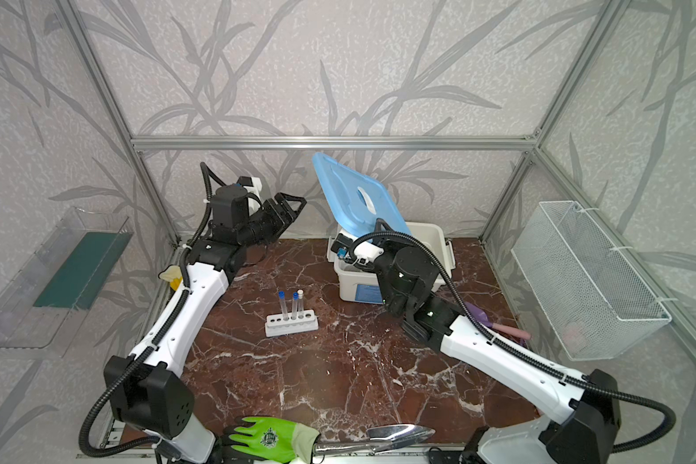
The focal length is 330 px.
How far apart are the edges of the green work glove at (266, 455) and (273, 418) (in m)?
0.083
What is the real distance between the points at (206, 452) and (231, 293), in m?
0.535
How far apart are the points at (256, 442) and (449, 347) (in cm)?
52.8
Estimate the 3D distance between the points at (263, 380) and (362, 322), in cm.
34.2
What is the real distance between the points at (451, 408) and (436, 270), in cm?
53.0
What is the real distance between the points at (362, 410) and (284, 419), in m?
0.202
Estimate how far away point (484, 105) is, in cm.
91.0
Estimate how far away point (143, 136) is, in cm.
96.8
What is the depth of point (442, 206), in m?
1.199
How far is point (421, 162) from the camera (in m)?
1.061
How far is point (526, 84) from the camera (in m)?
0.870
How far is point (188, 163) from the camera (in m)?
1.049
